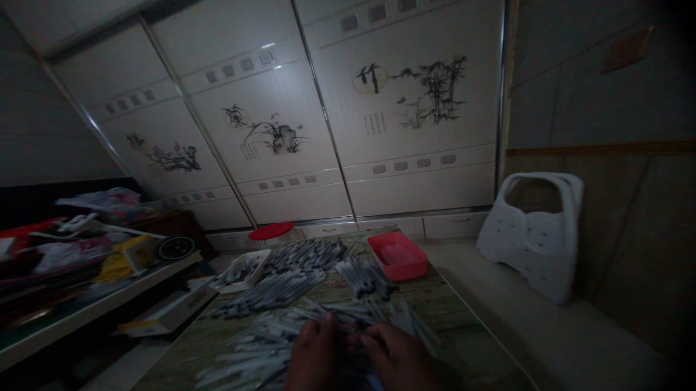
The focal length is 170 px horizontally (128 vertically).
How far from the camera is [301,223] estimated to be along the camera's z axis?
1.689 m

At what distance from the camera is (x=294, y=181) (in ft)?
4.852

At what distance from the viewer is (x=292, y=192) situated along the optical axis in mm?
1540

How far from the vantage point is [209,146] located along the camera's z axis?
1474 mm

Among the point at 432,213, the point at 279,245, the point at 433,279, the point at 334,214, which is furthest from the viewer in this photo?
the point at 334,214

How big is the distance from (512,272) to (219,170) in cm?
240.7

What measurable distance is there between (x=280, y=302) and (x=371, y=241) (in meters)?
0.342

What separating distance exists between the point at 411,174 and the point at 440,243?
75.2 cm

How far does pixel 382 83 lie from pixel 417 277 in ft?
4.235

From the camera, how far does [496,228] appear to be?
104.3 cm

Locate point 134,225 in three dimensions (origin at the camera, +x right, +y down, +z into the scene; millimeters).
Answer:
(-1895, 289, 1532)

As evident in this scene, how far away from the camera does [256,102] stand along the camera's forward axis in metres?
1.231

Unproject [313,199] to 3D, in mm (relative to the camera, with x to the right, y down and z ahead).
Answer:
(-311, -12, 1504)

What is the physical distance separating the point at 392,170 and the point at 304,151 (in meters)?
0.693

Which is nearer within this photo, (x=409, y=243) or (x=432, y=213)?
(x=409, y=243)

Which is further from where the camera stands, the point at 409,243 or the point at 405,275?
the point at 409,243

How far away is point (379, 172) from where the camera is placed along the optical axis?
1266 mm

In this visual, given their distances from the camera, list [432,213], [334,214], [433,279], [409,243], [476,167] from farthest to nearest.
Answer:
[334,214] > [432,213] > [476,167] > [409,243] > [433,279]

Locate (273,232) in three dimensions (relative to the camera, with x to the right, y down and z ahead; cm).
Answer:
(-56.2, 31.0, 128.0)

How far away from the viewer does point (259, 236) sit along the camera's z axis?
124.4cm

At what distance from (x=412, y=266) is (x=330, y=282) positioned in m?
0.256

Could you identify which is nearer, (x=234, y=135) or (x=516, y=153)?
(x=516, y=153)

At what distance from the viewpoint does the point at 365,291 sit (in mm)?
454
